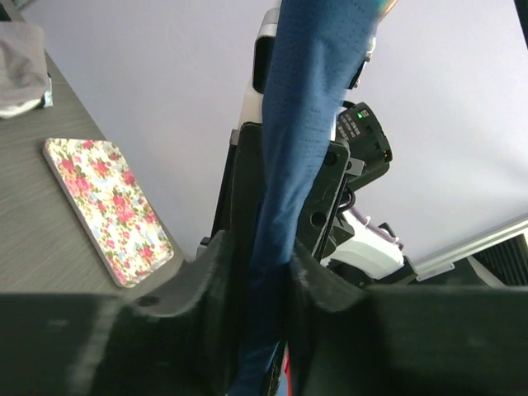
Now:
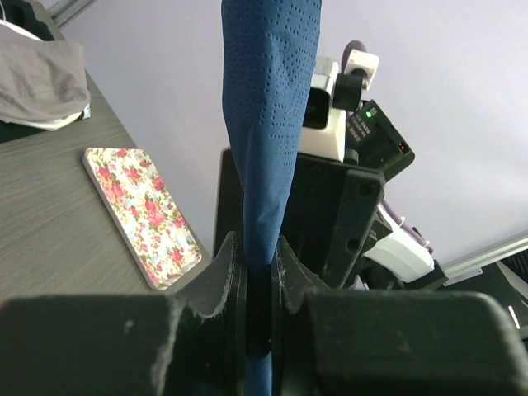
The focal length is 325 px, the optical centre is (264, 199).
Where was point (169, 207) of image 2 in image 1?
[140, 202]
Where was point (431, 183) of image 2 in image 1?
[405, 179]
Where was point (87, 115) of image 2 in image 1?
[48, 104]
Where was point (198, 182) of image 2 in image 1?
[171, 177]
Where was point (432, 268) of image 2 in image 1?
[402, 265]
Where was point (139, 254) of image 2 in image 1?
[105, 251]
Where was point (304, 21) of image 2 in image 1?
moved
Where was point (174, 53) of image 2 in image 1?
[145, 41]
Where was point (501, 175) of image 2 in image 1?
[472, 171]
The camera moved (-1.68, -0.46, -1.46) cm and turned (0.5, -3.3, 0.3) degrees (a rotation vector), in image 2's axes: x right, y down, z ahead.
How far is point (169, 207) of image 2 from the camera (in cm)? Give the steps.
Same point in image 1: (140, 202)
Lens distortion: small
Corrected for the turn = (140, 202) rotated by (-0.5, 3.3, -0.3) degrees = (161, 205)
Shift in x = 161 - 169 = -8 px, too small to triangulate
Depth by eye ≈ 77.2 cm
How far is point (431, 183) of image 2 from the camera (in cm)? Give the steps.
Same point in image 1: (405, 179)
Lens distortion: small
Corrected for the turn = (405, 179) rotated by (-0.5, 3.3, -0.3) degrees = (428, 181)
Shift in x = 428 - 431 = -3 px, too small to triangulate
Depth by eye ≈ 78.9 cm
